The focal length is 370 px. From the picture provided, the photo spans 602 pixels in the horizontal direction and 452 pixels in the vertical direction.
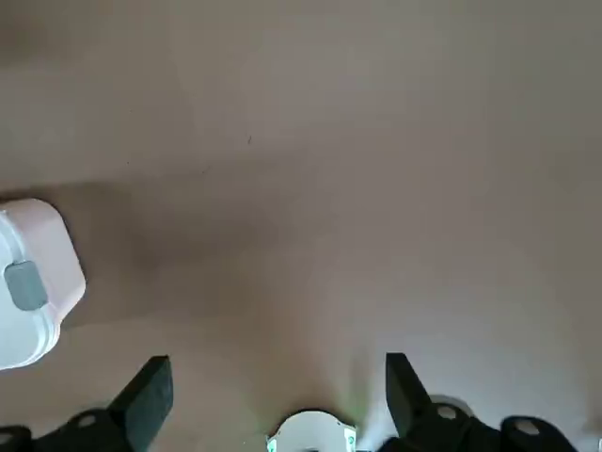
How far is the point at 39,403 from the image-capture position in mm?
736

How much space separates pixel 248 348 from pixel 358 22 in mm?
592

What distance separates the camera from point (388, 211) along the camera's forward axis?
0.613 meters

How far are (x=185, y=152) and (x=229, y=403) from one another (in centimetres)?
51.1

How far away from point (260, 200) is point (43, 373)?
56.0 cm

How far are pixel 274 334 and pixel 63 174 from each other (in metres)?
0.460

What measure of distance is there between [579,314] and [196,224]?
720mm

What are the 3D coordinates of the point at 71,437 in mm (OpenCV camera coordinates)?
(-57, 52, 90)

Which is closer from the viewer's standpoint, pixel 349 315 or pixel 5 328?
pixel 5 328

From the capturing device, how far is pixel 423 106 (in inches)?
22.08

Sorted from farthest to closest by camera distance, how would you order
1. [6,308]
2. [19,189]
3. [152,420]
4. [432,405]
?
1. [19,189]
2. [6,308]
3. [152,420]
4. [432,405]

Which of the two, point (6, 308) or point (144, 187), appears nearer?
point (6, 308)

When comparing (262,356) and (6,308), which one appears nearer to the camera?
(6,308)

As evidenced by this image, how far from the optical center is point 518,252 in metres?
0.634

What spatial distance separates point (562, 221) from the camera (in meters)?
0.614

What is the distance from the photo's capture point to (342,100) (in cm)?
56.0

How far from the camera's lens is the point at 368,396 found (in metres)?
0.749

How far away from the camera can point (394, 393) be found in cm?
12.2

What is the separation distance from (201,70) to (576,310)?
0.771m

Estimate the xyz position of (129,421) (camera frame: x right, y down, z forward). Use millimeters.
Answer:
(-51, 57, 107)

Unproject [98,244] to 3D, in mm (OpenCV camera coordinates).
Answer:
(-357, 29, 634)

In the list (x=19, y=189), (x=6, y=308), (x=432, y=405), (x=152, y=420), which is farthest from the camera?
(x=19, y=189)

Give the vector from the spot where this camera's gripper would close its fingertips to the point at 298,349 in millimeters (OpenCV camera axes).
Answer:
(2, 183, 552)

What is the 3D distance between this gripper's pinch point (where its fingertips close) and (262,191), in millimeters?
482

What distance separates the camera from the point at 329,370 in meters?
0.723

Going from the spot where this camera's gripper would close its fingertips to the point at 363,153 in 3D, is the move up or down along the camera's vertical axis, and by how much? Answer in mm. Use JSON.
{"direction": "up", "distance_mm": 173}

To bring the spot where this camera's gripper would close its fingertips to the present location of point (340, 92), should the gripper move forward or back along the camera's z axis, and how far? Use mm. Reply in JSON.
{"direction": "forward", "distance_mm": 401}
